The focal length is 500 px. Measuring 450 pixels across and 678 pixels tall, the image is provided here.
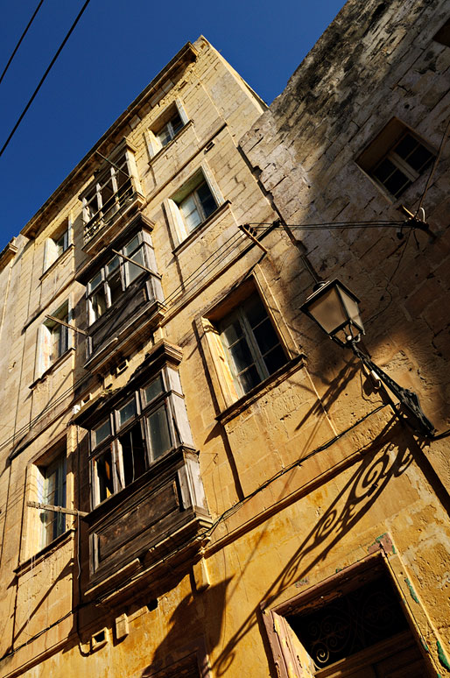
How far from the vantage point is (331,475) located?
17.2 ft

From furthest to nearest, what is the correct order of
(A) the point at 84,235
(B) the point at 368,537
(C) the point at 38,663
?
(A) the point at 84,235 > (C) the point at 38,663 > (B) the point at 368,537

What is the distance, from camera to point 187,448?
6.69 m

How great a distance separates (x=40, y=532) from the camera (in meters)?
9.09

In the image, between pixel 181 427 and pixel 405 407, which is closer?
pixel 405 407

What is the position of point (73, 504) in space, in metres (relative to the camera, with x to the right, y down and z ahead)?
(-2.55, 2.80, 8.48)

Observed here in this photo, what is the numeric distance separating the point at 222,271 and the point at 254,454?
3259 mm

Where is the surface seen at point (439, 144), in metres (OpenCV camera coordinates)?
(2.58, -2.35, 6.06)

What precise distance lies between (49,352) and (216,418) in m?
7.28

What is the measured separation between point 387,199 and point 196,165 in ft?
17.8

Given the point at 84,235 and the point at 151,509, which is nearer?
the point at 151,509

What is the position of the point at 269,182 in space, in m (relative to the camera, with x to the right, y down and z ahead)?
(0.73, -2.58, 8.30)

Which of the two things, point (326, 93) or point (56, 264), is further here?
point (56, 264)

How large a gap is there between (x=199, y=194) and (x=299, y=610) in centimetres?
812

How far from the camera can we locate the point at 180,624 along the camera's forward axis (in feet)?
19.0

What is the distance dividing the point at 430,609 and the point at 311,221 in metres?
4.93

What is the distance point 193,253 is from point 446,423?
19.0ft

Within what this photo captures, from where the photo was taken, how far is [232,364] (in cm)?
752

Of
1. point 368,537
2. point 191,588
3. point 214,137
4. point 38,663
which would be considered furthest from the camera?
point 214,137

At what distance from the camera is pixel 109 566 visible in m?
6.71

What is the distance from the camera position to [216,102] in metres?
11.4

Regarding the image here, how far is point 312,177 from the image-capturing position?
7.54 metres

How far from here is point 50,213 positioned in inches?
650
